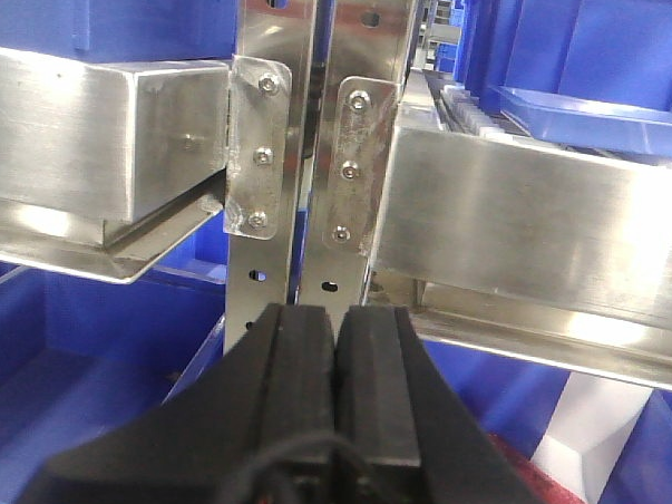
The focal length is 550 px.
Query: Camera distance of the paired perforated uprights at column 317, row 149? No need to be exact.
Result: I'd estimate 14 inches.
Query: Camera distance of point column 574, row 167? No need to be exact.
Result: I'd estimate 9 inches.
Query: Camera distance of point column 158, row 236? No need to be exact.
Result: I'd estimate 13 inches.
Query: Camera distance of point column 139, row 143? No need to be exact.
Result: I'd estimate 10 inches.
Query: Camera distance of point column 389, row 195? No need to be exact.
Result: I'd estimate 11 inches.
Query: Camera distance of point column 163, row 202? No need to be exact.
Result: I'd estimate 11 inches.
